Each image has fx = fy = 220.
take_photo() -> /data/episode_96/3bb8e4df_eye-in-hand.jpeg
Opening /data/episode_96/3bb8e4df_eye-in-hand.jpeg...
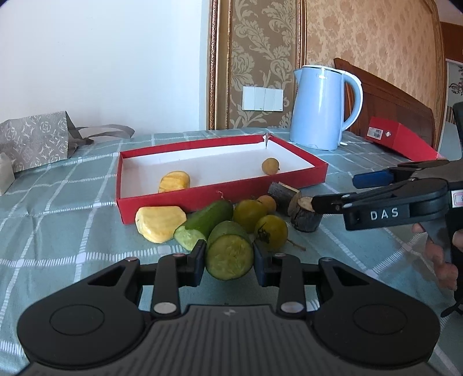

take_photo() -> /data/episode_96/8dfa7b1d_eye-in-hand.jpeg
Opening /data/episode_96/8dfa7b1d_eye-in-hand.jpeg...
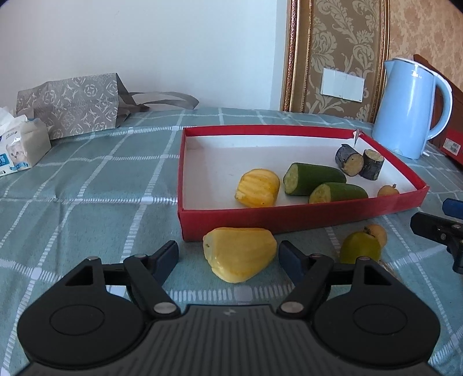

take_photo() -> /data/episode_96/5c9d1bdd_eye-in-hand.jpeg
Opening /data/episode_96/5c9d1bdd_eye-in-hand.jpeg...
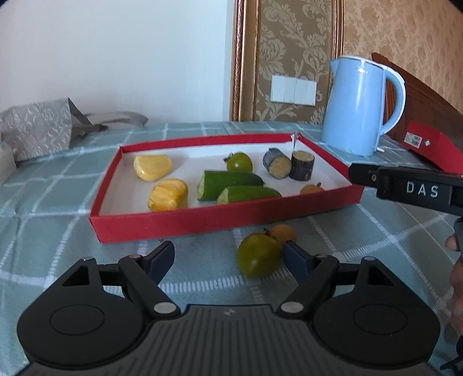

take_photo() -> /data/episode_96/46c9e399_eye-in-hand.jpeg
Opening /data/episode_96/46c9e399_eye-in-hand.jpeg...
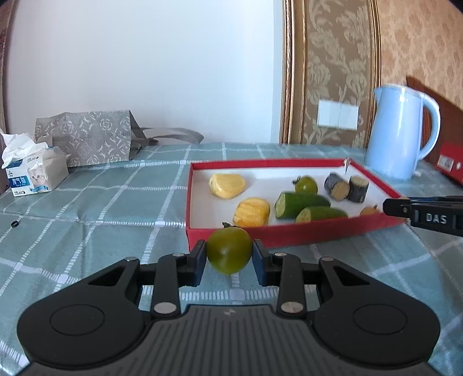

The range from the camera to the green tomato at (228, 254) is 13.6 cm.
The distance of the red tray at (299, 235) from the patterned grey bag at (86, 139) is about 48.5 cm.
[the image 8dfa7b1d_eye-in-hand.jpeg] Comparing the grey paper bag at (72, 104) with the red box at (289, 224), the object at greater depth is the grey paper bag.
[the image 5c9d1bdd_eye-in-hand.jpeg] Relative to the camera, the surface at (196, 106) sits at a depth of 69.6 cm.
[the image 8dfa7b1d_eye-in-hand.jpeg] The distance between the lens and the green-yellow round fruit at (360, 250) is 13.4 cm.
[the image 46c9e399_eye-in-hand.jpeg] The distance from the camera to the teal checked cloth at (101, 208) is 28.3 cm.
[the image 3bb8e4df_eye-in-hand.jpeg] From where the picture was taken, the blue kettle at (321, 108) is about 50.9 cm away.
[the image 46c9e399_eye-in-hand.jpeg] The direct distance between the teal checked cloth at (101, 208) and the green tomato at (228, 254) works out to 24.0 cm.
